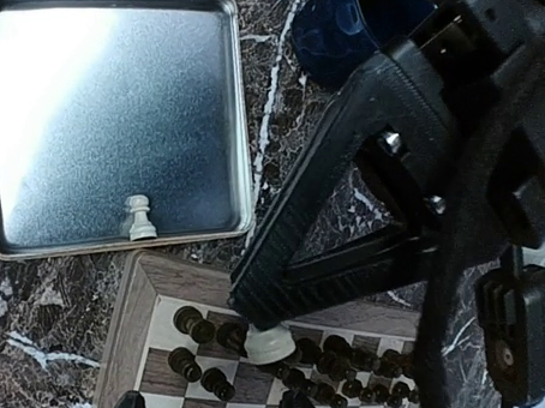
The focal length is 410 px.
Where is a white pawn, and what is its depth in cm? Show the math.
Pixel: (142, 229)
Edges: (140, 194), (143, 239)
Span in pixels = sqrt((143 - 140)**2 + (239 - 194)**2) = 45 px
Actual span ~ 2.8 cm
Depth = focal length * actual span / span in pixels = 410 * 2.8 / 45 = 25.5 cm
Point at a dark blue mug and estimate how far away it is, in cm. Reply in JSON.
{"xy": [371, 5], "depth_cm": 27.6}
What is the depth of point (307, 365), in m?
0.27
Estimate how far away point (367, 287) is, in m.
0.11
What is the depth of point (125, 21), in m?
0.25
